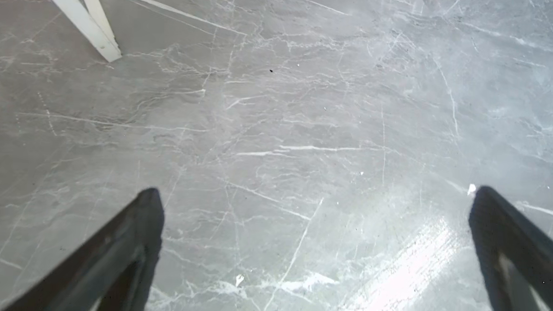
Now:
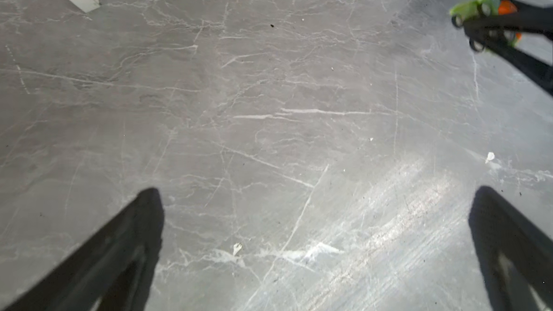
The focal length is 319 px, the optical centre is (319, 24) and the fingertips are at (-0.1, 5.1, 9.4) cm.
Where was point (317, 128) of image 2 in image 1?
[312, 163]
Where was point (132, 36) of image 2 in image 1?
[149, 82]
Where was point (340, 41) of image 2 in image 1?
[331, 84]
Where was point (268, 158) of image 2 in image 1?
[268, 192]
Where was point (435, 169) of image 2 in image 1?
[421, 200]
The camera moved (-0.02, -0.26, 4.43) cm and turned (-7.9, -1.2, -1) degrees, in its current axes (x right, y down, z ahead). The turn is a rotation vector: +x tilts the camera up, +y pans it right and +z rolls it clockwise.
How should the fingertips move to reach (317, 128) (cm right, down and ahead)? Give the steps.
Same point in image 1: (312, 163)
Lens distortion: small, but non-square pixels can throw off triangulation
Depth by eye ≈ 28.4 cm
Right of the camera ≈ -0.2 cm
Down from the camera ≈ 8.7 cm
Offset = (right, down, depth) - fingertips = (-0.2, 8.7, 28.4) - (-0.1, 5.1, 9.4) = (-0.1, 3.6, 19.0) cm
Between the fingers? no
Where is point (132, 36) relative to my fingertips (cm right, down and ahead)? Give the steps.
Same point in image 1: (149, 82)
Lens distortion: small
Without the rotation = (149, 82) rotated by (7.9, 1.2, 1) degrees = (159, 34)
Parallax in x = 159 - 132 = 27 px
Pixels from centre = 159 - 319 = -160 px
Depth = (focal length * move right - pixels from centre * move ahead) / parallax = (319 * (-0.02) - (-160) * 4.43) / 27 = (-6.38 - (-708.8)) / 27 = 702.42 / 27 = 26.0 cm
Right of the camera = (x - centre x) * depth / focal length = (132 - 319) * 26.0 / 319 = -15.2 cm
Down from the camera = (y - centre y) * depth / focal length = (36 - 24) * 26.0 / 319 = 1.0 cm
Offset = (right, down, depth) - fingertips = (-15.2, 1.0, 26.0) - (-0.1, 5.1, 9.4) = (-15.1, -4.1, 16.6) cm
Between the fingers? no
